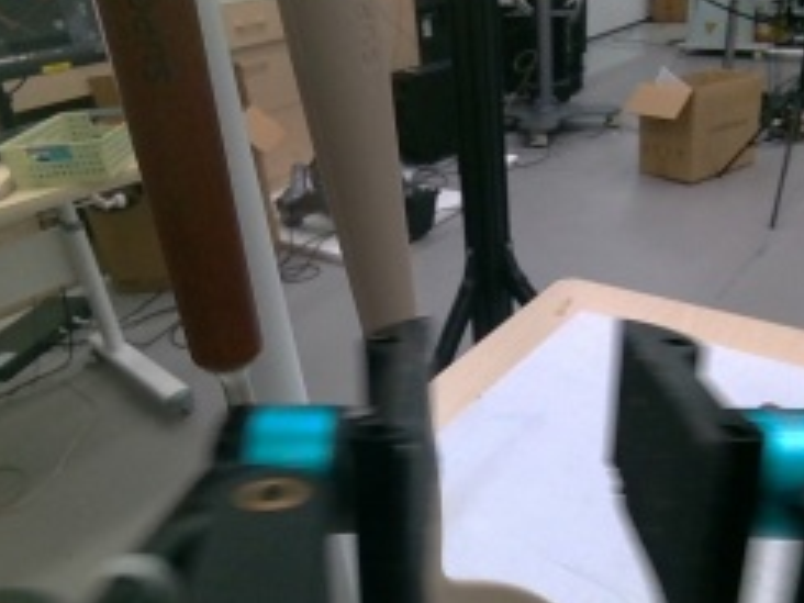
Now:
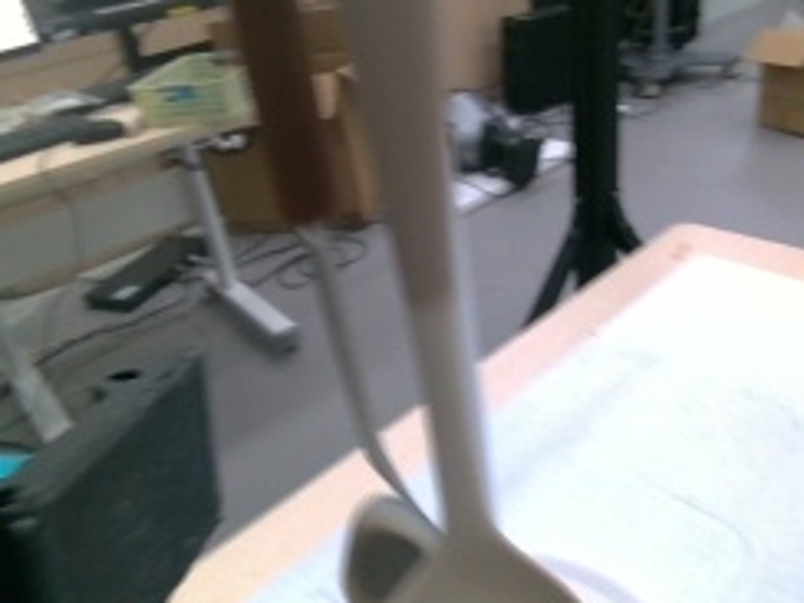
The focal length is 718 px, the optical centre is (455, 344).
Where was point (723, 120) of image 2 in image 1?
[608, 168]
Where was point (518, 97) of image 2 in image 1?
[412, 148]
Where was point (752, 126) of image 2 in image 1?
[635, 173]
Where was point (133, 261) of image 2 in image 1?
[8, 326]
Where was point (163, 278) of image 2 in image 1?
[43, 343]
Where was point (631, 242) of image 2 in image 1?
[525, 291]
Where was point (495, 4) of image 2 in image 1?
[386, 59]
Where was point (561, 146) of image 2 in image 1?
[456, 196]
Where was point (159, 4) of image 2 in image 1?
[32, 61]
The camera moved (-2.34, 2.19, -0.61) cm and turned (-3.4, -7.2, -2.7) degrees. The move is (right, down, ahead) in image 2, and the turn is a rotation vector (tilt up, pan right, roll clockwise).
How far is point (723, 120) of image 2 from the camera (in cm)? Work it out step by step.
Match in image 1: (608, 168)
Lens distortion: small
Corrected for the turn = (608, 168) rotated by (3.4, 7.2, 2.7) degrees = (719, 125)
Shift in y = 125 - 120 = 5 px, too small to triangulate
Depth by eye ≈ 297.3 cm
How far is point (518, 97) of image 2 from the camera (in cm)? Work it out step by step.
Match in image 1: (412, 148)
Lens distortion: small
Corrected for the turn = (412, 148) rotated by (3.4, 7.2, 2.7) degrees = (513, 101)
Shift in x = 513 - 518 = -5 px, too small to triangulate
Depth by eye ≈ 327.7 cm
